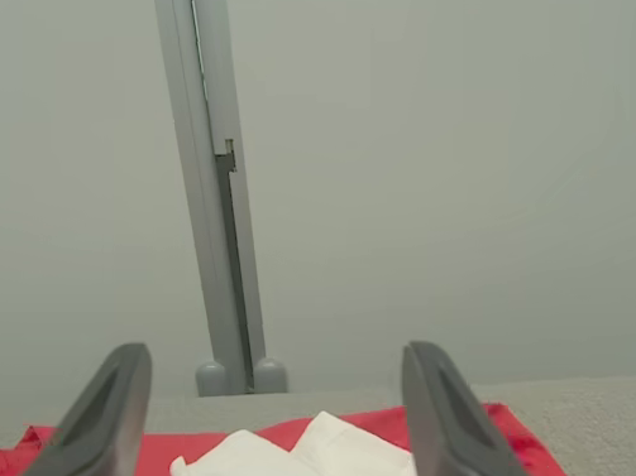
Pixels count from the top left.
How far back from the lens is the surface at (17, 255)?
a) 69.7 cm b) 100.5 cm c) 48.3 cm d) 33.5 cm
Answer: a
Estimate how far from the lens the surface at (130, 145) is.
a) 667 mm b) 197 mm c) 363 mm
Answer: a
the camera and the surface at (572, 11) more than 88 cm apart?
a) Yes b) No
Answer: b
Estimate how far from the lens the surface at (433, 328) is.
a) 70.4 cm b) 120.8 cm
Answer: a
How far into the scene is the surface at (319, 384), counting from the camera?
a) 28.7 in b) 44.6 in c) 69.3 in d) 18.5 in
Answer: a
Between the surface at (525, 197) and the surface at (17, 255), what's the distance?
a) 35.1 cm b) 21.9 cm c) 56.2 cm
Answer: c
